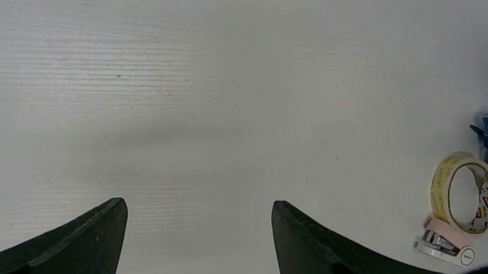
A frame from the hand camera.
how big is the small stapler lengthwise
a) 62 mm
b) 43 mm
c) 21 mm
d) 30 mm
a
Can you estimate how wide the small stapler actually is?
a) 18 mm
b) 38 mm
b
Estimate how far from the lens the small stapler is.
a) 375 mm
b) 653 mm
a
